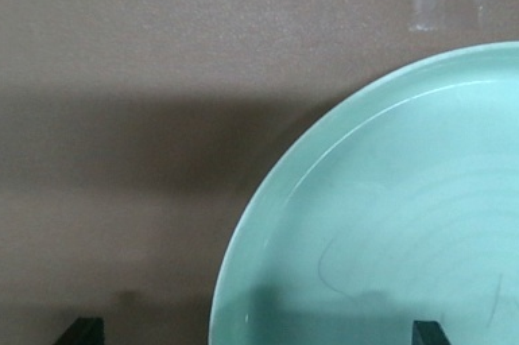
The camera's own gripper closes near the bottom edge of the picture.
**Question:** Which ways, and how much each, should the gripper shift so its fingertips land on the green plate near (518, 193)?
**Answer:** 0.083 m to the right, 0.043 m up and 0.008 m forward

